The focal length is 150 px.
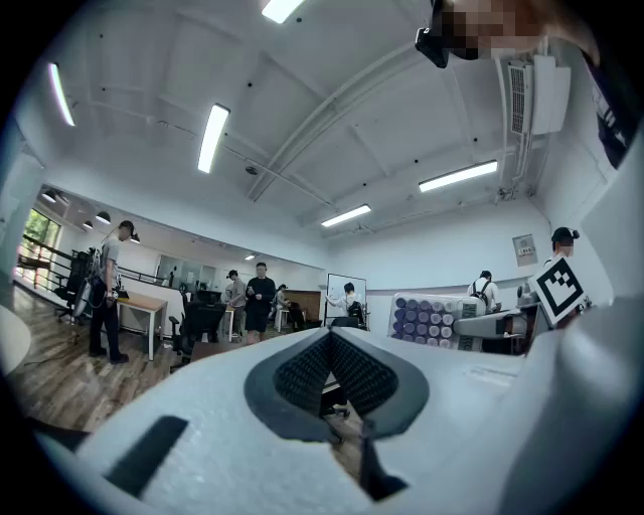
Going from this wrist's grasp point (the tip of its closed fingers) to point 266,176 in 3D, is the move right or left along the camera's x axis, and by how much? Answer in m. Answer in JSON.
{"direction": "left", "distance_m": 1.234}

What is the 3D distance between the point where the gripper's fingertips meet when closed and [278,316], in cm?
505.2

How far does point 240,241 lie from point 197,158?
2.082 metres

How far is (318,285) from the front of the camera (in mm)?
5029

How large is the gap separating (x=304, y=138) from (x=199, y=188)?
249.3cm

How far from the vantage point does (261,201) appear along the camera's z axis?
11.612 ft

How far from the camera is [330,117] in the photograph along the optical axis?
1.649m

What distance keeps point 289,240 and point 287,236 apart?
124 millimetres

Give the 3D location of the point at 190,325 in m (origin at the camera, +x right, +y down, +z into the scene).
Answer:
(-1.468, 0.760, 1.254)

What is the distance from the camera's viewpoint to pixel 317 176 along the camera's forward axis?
9.215ft

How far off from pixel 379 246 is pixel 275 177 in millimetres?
3007

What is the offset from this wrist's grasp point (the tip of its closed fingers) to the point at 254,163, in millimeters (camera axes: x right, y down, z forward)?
(-1026, -1387, 1758)

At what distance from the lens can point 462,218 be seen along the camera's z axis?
8.511 feet

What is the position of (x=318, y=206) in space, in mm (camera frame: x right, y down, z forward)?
(-169, -1282, 3818)

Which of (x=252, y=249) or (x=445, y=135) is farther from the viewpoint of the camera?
(x=252, y=249)

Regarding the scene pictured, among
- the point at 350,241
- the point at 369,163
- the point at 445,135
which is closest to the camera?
the point at 445,135

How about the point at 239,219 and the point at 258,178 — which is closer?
the point at 258,178

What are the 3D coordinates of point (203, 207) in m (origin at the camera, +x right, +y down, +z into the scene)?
(-2.583, -1.035, 2.657)

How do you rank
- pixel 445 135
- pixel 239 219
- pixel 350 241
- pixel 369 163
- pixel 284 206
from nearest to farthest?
pixel 445 135
pixel 369 163
pixel 239 219
pixel 284 206
pixel 350 241

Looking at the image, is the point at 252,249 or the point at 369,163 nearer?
the point at 369,163

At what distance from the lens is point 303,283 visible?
578.0cm

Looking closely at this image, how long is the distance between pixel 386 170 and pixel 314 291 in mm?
4329

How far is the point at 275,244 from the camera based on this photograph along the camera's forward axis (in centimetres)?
379.4

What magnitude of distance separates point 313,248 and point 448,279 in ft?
11.922

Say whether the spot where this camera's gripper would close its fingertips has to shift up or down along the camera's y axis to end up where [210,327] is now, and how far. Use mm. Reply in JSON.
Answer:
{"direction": "down", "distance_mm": 799}

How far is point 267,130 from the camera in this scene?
1.903 m

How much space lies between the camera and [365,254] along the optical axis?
4.143m
